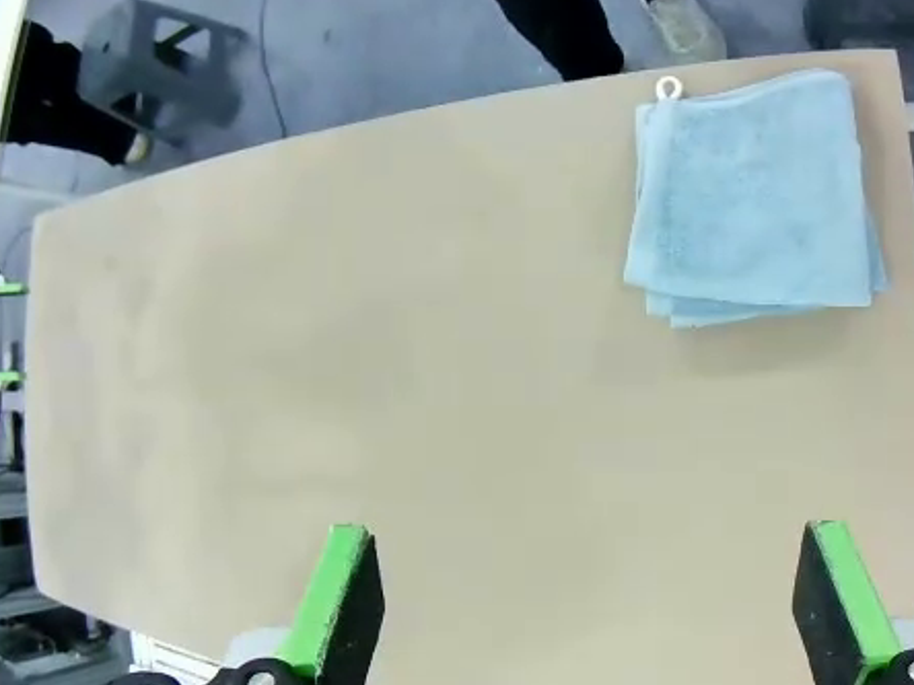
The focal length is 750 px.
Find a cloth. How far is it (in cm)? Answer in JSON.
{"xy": [752, 225], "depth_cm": 55.8}
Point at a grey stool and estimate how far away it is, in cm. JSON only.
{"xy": [138, 73], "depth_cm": 168.9}
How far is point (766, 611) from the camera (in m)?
0.561
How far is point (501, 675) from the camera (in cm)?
64.3
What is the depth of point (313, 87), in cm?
188.4
